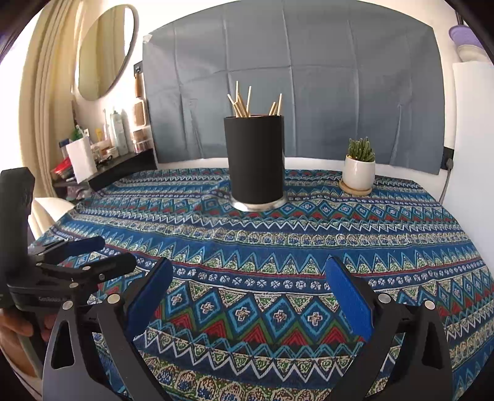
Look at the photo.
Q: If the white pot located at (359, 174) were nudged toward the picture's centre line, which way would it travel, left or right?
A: left
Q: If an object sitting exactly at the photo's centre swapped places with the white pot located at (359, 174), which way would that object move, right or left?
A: right
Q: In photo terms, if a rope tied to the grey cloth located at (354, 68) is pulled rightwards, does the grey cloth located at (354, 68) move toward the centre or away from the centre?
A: away from the centre
